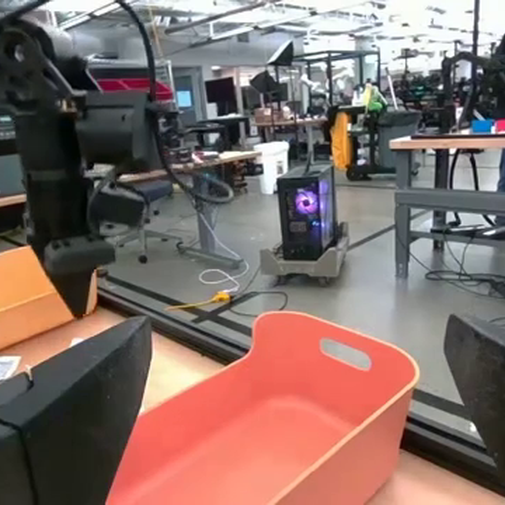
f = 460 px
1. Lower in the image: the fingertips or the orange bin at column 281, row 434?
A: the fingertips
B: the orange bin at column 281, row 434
B: the orange bin at column 281, row 434
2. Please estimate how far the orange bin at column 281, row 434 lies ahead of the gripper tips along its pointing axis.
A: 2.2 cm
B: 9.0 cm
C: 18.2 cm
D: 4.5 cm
C: 18.2 cm
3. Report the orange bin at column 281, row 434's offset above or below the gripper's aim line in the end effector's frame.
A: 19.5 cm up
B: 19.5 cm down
B: 19.5 cm down
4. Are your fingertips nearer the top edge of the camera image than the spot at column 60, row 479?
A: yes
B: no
A: yes
